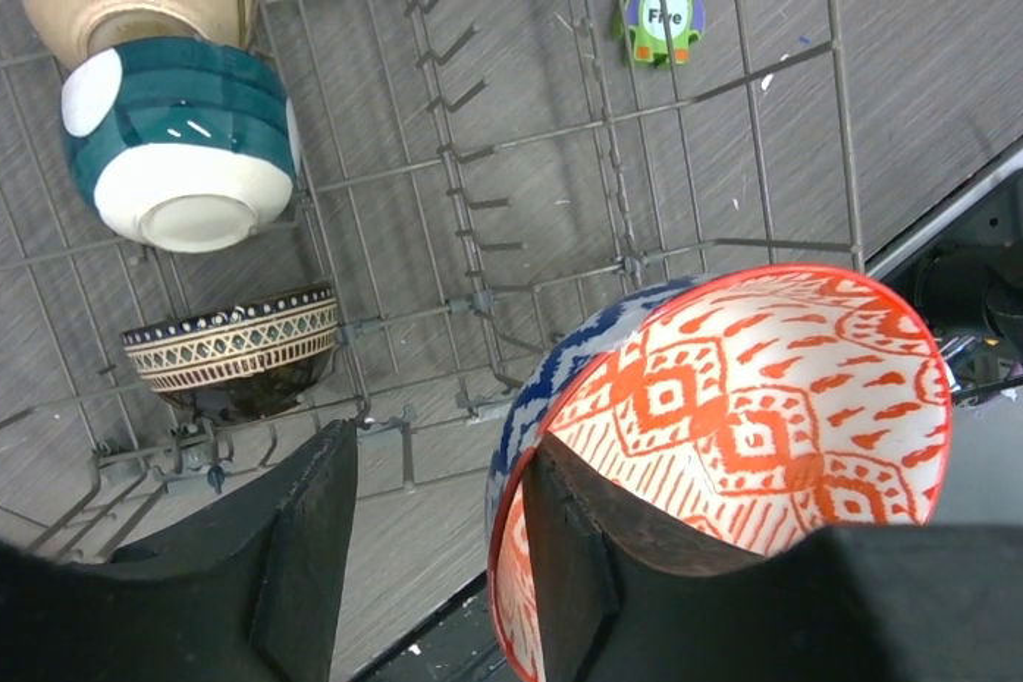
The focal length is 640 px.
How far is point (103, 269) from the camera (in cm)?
41.3
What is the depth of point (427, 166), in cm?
41.3
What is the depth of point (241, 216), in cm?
31.4
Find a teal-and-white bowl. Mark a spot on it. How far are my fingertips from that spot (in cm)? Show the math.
Where the fingertips would meet: at (436, 432), depth ≈ 14.9 cm
Teal-and-white bowl: at (181, 140), depth ≈ 27.3 cm
Forward = object depth - fingertip depth = 27.3 - 14.9 = 12.4 cm
Right of the fingertips ≈ -11.3 cm
Down from the fingertips ≈ -11.2 cm
Distance = sqrt(forward^2 + right^2 + down^2) = sqrt(12.4^2 + (-11.3)^2 + (-11.2)^2) = 20.2 cm
